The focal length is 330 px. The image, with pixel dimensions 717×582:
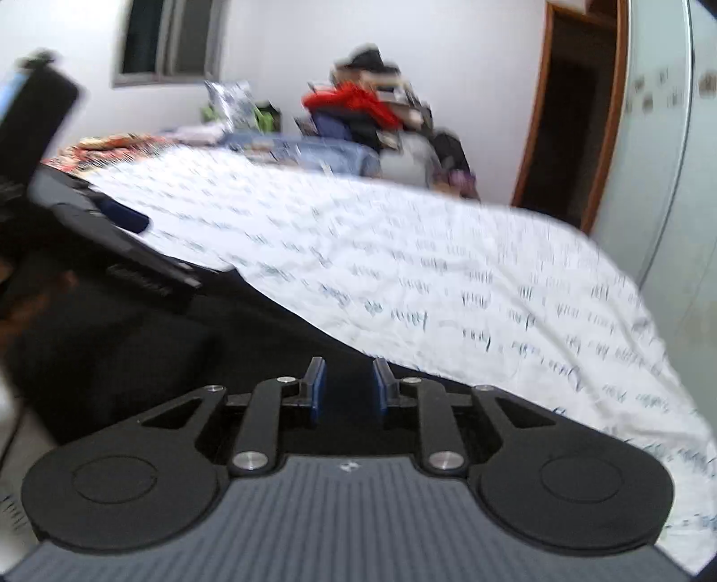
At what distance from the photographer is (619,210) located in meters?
1.019

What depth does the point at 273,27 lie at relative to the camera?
2432mm

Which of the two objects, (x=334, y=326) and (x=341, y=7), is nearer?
(x=334, y=326)

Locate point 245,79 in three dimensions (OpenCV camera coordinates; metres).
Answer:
(-1.029, -2.017, 2.650)

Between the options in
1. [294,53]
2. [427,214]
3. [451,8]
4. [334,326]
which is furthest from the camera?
[294,53]

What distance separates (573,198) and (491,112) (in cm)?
172.1

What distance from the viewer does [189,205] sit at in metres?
0.510

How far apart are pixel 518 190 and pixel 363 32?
189.3 cm

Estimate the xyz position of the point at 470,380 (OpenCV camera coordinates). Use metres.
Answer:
(0.090, 0.071, 0.238)

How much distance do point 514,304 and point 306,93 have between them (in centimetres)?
301.0

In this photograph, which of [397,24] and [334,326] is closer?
[334,326]

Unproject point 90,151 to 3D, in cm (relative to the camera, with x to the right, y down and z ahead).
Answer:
(-123.8, -64.6, 111.2)

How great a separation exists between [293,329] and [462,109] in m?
2.680

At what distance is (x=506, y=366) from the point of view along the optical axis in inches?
9.90

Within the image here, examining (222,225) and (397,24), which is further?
(397,24)

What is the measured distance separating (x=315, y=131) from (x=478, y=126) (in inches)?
51.13

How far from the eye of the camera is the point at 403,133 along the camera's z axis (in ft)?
7.465

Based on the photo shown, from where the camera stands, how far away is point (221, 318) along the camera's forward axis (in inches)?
9.80

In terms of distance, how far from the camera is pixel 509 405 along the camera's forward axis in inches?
3.11

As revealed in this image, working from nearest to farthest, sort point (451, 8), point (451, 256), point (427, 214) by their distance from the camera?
1. point (451, 256)
2. point (427, 214)
3. point (451, 8)

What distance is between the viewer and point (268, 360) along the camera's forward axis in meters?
0.224

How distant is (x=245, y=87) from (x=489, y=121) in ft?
6.788

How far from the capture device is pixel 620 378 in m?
0.229
